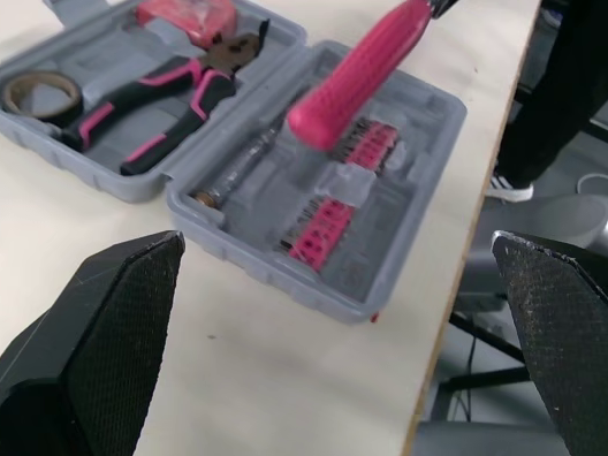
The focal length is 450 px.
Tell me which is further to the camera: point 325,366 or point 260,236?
point 260,236

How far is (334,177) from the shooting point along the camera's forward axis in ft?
0.84

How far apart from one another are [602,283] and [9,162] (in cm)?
25.6

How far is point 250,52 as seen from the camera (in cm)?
30.8

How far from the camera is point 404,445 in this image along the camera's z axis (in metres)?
0.19

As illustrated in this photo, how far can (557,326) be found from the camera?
7.9cm

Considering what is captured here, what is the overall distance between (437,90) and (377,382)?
21.5 centimetres

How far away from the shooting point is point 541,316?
85 millimetres

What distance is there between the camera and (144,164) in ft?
0.76

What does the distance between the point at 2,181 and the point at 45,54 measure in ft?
0.30

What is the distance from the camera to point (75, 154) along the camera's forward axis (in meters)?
0.22

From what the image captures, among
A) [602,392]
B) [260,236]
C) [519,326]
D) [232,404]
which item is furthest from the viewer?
[260,236]

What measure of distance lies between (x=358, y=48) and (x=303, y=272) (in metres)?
0.11

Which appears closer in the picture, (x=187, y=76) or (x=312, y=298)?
(x=312, y=298)

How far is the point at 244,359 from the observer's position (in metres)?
0.20

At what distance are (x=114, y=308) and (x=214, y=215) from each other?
0.501ft

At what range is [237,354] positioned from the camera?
19.9cm

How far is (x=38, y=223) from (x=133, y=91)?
0.317 ft

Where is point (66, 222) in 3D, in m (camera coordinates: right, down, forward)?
(-0.114, -0.003, 0.215)

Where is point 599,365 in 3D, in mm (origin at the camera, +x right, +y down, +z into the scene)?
(44, 21, 69)

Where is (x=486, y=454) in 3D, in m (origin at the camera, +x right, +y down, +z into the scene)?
(0.112, 0.139, 0.282)

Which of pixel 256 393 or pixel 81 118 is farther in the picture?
pixel 81 118

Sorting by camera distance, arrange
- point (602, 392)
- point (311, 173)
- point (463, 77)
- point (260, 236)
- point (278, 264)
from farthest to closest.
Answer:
point (463, 77) → point (311, 173) → point (260, 236) → point (278, 264) → point (602, 392)
